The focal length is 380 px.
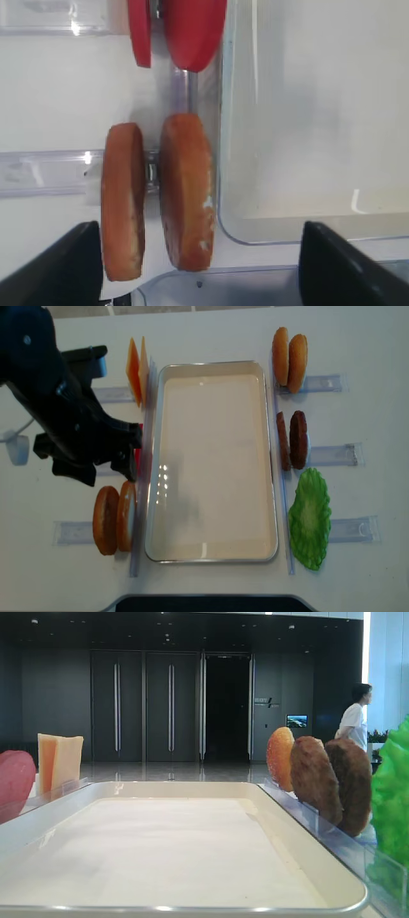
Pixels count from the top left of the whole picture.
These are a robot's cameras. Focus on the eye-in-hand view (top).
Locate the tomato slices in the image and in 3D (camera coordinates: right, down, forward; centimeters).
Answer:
[179, 18], at (-1.4, -7.4, 20.9)

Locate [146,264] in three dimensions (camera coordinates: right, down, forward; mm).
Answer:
(-47, 91, 310)

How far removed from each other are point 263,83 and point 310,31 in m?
0.047

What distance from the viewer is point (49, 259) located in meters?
0.091

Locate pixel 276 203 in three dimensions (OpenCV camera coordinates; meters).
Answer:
(0.057, 0.040, 0.306)

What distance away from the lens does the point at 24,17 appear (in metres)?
0.248

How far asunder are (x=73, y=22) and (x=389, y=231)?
0.279m

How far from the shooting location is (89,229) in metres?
0.108

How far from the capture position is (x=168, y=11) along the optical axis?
23.1cm

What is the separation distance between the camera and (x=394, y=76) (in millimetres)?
283

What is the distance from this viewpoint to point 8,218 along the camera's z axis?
11.22 inches

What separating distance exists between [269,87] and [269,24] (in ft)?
0.143

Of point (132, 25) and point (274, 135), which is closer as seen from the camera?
point (132, 25)

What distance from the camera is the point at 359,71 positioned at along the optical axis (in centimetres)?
28.0

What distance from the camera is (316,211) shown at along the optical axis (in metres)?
0.311

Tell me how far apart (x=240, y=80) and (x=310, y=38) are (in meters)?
0.056

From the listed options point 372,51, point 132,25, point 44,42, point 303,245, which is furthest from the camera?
point 372,51
